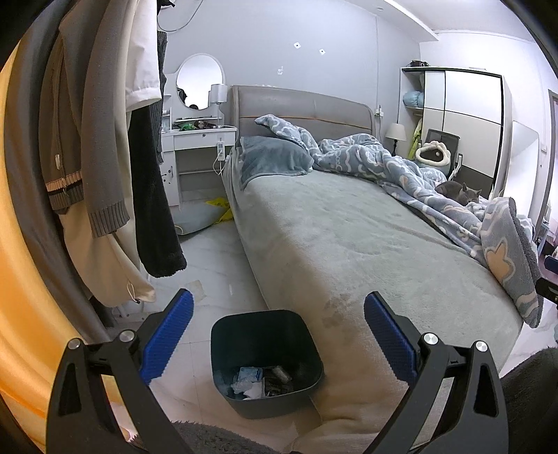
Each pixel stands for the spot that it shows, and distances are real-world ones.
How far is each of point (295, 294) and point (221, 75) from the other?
6.216 feet

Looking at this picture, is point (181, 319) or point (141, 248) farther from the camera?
point (141, 248)

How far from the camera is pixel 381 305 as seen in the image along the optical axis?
97 millimetres

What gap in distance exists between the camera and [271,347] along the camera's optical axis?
0.561m

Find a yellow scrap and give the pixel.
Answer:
[228, 216]

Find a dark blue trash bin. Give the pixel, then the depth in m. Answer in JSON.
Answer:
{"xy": [267, 360], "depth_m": 0.588}

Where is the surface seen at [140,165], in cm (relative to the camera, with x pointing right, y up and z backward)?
(-34.5, 16.6, -44.4)

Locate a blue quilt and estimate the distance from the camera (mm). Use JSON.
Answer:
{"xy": [419, 182], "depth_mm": 782}

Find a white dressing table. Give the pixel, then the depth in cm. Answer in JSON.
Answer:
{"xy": [199, 140], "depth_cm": 144.5}

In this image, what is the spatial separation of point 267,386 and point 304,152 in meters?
1.165

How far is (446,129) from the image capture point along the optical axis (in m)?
1.652

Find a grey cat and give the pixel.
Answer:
[460, 196]

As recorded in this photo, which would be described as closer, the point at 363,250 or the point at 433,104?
the point at 363,250

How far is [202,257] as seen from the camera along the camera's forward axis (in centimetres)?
115.6

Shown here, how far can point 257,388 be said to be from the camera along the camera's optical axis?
51.0 cm

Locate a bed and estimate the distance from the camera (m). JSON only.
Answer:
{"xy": [349, 251], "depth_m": 0.467}

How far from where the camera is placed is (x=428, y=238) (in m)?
0.525

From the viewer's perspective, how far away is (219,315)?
0.801 m

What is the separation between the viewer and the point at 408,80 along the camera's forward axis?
6.563 feet

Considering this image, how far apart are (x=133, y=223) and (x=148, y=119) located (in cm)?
26.6

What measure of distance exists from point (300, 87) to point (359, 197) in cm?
160.8

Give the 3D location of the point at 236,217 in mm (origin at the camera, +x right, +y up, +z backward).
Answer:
(-230, 80, -1196)

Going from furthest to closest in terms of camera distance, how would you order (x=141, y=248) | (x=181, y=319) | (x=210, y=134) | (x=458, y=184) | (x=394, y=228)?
1. (x=210, y=134)
2. (x=458, y=184)
3. (x=394, y=228)
4. (x=141, y=248)
5. (x=181, y=319)
